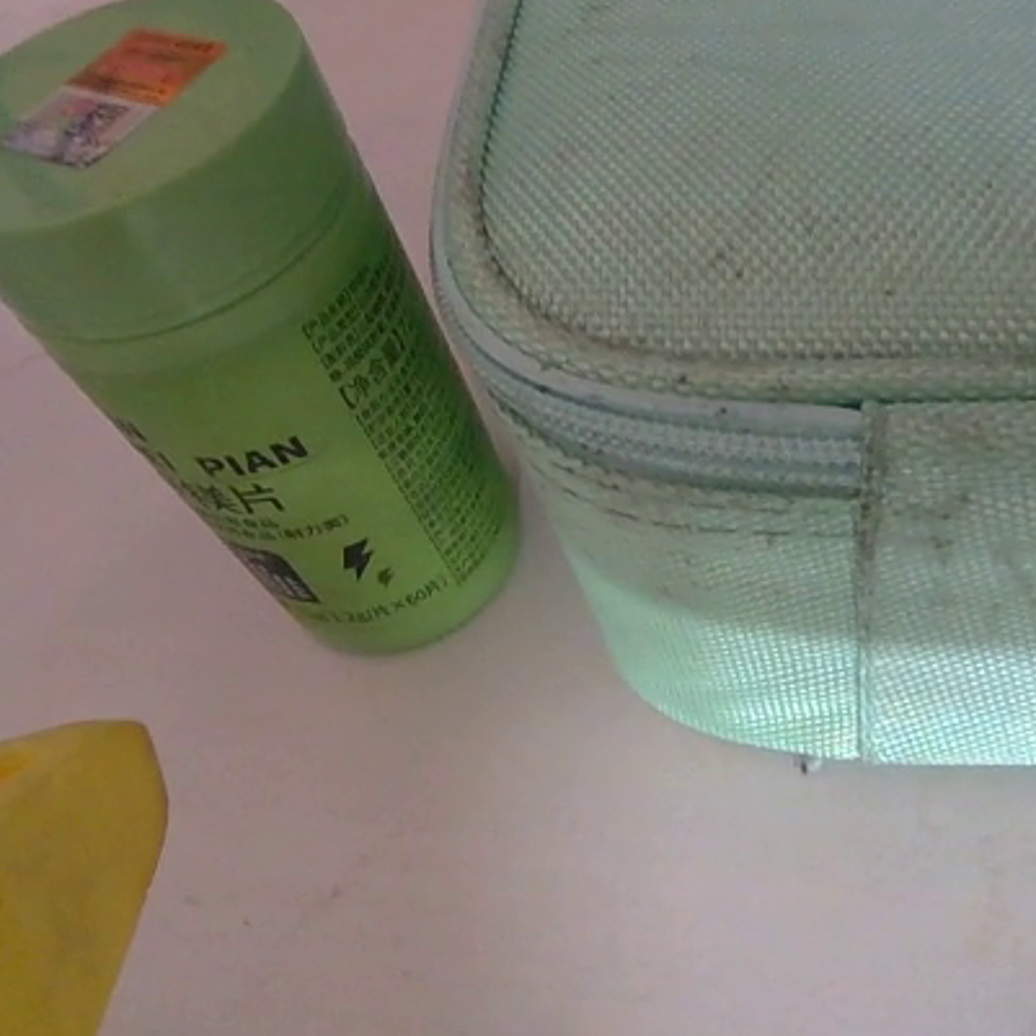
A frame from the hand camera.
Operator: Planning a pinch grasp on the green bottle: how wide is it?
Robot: around 4.8 centimeters
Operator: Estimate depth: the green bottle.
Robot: around 12.3 centimeters
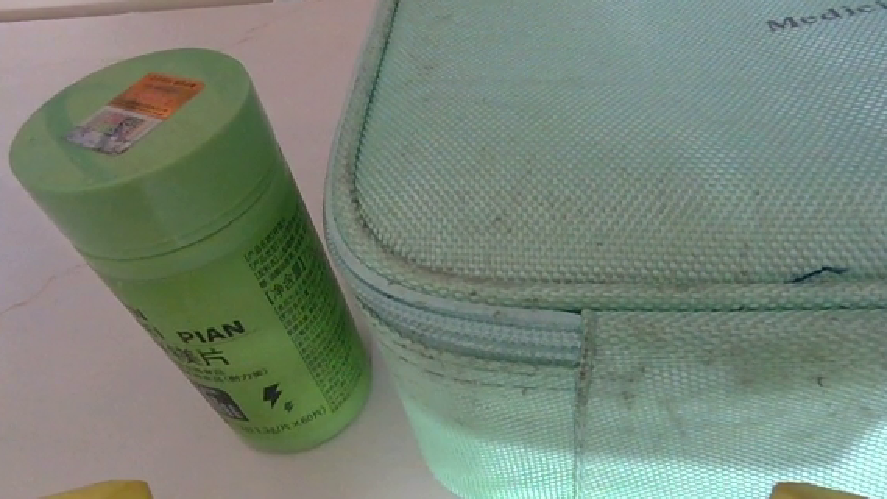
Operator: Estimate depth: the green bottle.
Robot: around 12.2 centimeters
